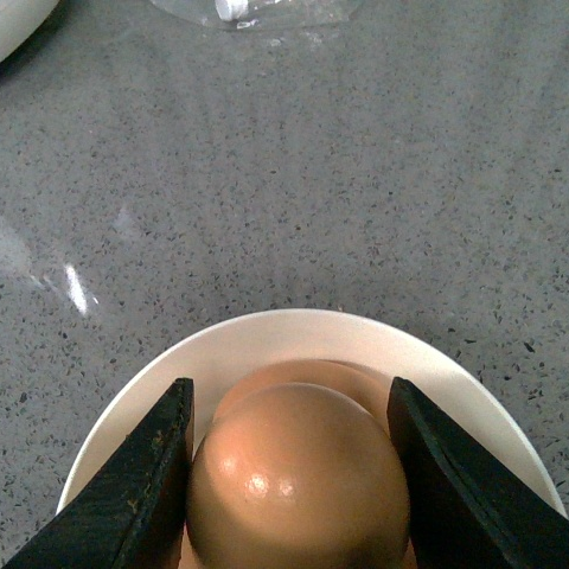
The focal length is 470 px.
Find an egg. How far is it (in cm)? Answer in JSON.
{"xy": [296, 485], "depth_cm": 7.2}
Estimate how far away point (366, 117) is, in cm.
26.8
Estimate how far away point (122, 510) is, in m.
0.06
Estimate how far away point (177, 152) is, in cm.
27.0
